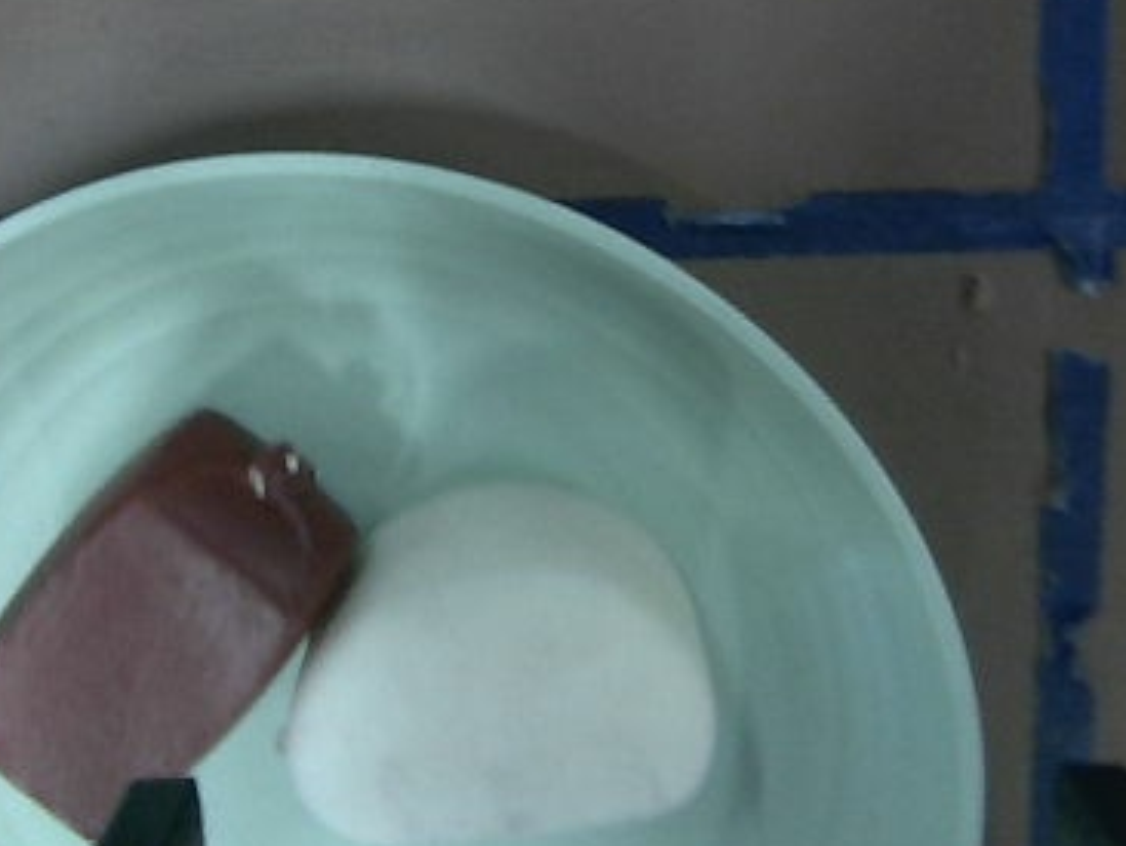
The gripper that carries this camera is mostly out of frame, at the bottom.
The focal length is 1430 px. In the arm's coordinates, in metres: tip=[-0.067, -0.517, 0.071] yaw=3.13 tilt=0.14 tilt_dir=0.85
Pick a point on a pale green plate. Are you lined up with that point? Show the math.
Pale green plate: at (432, 327)
Spot straight below the gripper: (623, 630)
Gap right in the image ≈ -0.031 m
Gap up in the image ≈ 0.039 m
Image right, in the arm's axes = (cos(yaw), sin(yaw)) = (cos(3.13), sin(3.13)) = (-1.000, 0.012)
Image up, in the arm's axes = (-sin(yaw), cos(yaw)) = (-0.012, -1.000)
Move = gap right × image right + gap up × image up = -0.031 × (-1.000, 0.012) + 0.039 × (-0.012, -1.000) = (0.031, -0.039) m
Target = tip + move = (-0.067, -0.517) + (0.031, -0.039) = (-0.036, -0.556) m
Length of the move = √(0.031² + (-0.039)²) = 0.050 m
Lined up (within 0.02 m)? 0.050 ≥ 0.02, so no
